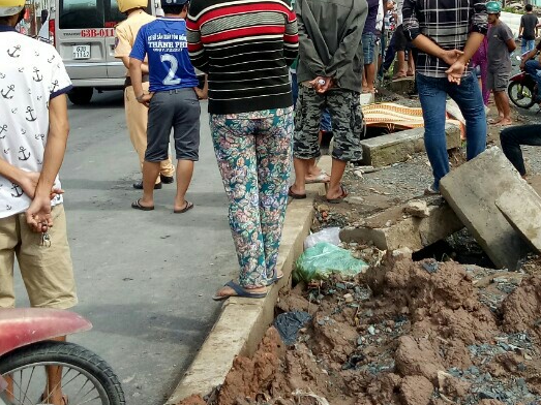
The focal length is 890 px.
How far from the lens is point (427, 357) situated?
380 cm

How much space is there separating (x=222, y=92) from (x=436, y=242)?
238 centimetres

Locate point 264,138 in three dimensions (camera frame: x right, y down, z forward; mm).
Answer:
(-30, -333, 4619)

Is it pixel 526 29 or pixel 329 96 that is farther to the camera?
pixel 526 29

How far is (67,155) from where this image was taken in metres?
10.6

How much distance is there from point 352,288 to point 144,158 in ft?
8.48

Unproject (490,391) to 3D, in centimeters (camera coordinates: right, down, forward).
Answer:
(89, 75, 361)

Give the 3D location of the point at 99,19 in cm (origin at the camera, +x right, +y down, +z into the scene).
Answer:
(-302, -326, 1576)

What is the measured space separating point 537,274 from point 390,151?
4.49 metres

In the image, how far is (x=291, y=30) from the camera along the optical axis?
4.62 meters

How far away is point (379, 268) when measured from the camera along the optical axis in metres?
5.21

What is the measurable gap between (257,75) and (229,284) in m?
1.21

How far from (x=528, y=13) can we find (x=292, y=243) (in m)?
16.1

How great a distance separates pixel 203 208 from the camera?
748 centimetres

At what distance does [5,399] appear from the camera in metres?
3.09

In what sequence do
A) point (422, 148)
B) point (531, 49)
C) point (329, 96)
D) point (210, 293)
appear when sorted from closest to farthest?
point (210, 293) → point (329, 96) → point (422, 148) → point (531, 49)

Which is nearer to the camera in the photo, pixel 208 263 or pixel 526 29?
pixel 208 263

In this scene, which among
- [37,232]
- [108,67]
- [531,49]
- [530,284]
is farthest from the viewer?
[531,49]

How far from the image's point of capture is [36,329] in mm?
3108

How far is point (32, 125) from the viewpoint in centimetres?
353

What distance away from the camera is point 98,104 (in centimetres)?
1669

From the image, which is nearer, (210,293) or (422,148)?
(210,293)

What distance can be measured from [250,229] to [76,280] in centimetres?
161
